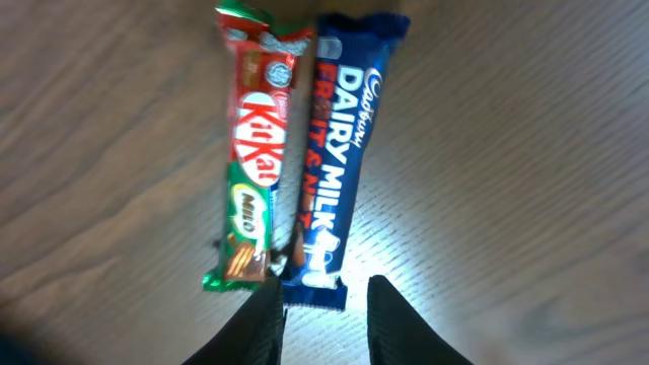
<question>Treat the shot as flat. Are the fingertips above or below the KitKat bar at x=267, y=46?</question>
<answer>below</answer>
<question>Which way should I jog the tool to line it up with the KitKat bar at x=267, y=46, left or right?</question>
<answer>left</answer>
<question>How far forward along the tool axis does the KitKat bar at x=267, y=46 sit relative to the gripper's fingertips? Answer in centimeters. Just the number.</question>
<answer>7.0</answer>
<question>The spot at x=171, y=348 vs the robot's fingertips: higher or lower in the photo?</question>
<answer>lower</answer>
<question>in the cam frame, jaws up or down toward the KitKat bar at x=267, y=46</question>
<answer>up</answer>
